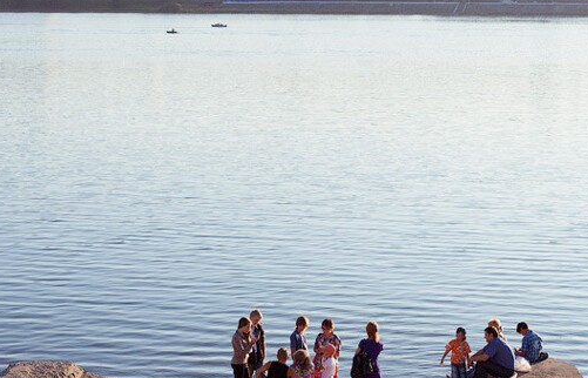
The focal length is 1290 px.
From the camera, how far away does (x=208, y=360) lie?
21.3 metres

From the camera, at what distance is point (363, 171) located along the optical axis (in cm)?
4202

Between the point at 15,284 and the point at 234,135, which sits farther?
the point at 234,135

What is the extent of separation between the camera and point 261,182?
39.8 metres

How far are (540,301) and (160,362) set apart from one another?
8.33 meters

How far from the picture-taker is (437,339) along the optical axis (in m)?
22.9

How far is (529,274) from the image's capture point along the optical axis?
27.7m

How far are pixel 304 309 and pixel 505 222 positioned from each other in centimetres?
1079

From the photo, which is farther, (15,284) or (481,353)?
(15,284)

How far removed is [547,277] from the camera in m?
27.5

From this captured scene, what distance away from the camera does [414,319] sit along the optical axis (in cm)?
2413

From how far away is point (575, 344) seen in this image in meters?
23.0

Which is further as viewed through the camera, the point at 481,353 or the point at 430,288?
the point at 430,288

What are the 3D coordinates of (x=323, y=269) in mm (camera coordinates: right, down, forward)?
(634, 1737, 27787)

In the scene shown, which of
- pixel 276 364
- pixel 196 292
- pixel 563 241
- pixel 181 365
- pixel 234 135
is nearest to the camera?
pixel 276 364

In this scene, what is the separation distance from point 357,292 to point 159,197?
12.3 meters

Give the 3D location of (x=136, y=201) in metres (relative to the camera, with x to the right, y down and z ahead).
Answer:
(-4.42, 0.35, 36.13)

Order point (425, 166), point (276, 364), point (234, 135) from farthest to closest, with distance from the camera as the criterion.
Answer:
point (234, 135) → point (425, 166) → point (276, 364)

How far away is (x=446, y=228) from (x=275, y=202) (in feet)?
18.4

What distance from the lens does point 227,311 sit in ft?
79.9

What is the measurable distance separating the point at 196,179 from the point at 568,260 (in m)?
14.6

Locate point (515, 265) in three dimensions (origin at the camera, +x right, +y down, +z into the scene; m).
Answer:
(4.89, 1.70, 28.41)

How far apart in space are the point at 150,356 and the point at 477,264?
31.3 feet
